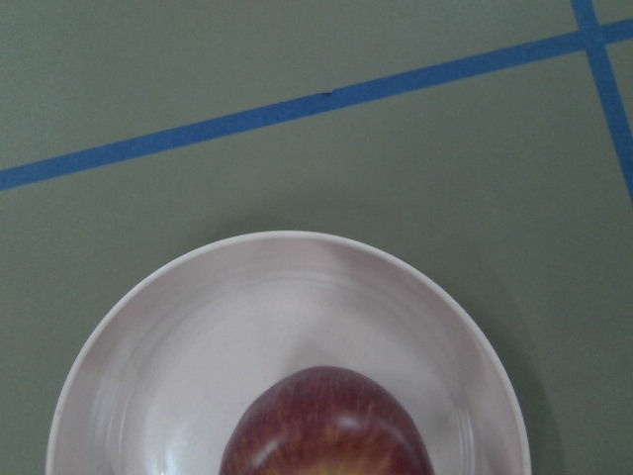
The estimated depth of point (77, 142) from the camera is 223 mm.
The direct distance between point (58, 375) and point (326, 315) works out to 130 mm.
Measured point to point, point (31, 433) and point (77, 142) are 140 mm apart.
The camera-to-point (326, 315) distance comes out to 206 mm.
